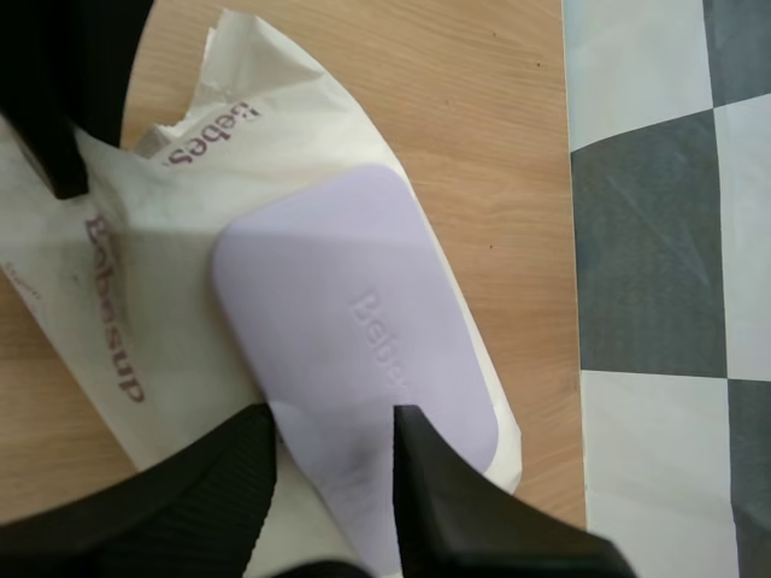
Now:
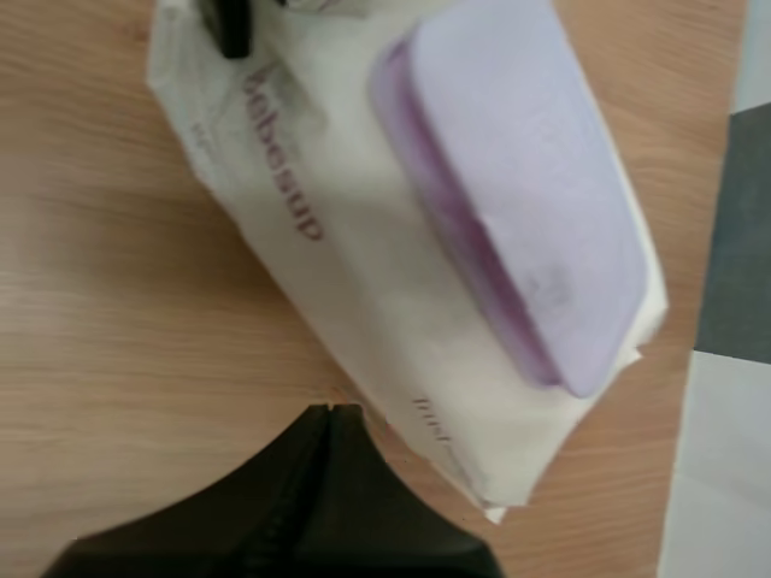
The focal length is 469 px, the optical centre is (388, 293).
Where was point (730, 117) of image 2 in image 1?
[570, 155]
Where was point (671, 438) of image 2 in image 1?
[576, 457]
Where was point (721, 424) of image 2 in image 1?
[614, 436]
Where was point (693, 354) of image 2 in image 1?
[581, 374]
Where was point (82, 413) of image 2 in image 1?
out of view
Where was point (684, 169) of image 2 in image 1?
[539, 207]
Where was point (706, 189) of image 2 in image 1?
[562, 221]
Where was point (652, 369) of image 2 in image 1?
[545, 396]
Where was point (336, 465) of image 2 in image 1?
on the gripper
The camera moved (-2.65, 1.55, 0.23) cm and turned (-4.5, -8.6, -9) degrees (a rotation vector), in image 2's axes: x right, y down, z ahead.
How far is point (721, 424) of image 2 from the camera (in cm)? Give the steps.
Match in image 1: (614, 436)
Lens distortion: small
With the camera's turn undone = (614, 436) rotated by (4.5, 8.6, 9) degrees = (676, 448)
Parallax in x = 676 - 721 = -45 px
Pixels from centre = 676 - 388 = 288 px
Depth = (focal length * move right - pixels from centre * move ahead) / parallax = (469 * (-2.65) - 288 * 0.23) / (-45) = (-1242.85 - 66.24) / (-45) = -1309.09 / (-45) = 29.1 cm
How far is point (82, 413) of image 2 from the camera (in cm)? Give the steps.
Match in image 1: out of view, so can't triangulate
Depth by eye: about 15.7 cm
